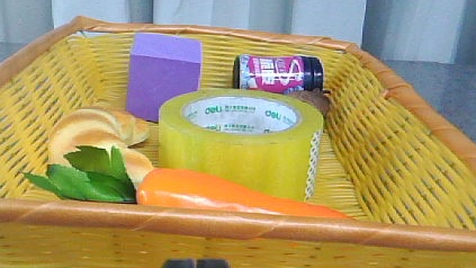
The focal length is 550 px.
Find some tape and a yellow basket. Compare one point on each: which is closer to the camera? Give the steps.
Tape: at (242, 143), depth ~ 31.7 cm
Yellow basket: at (110, 266), depth ~ 23.5 cm
Comparison: 23.5 < 31.7
Answer: yellow basket
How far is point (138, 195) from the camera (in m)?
0.29
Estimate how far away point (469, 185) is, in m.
0.28
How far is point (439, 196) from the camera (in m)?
0.29
